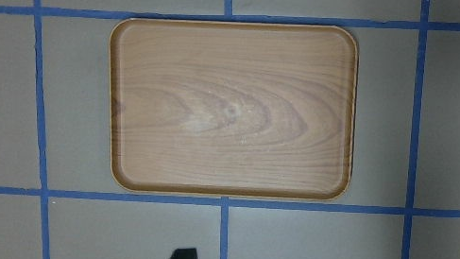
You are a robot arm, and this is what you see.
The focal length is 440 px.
<question>Is the breadth of the tray smaller than 0.11 m? Yes or no?</question>
<answer>No</answer>
<question>please estimate depth for the tray
Tell me briefly.</question>
<answer>0.558 m, roughly.</answer>
<question>The tray length? Tell me briefly.</question>
<answer>Best guess, 0.310 m.</answer>
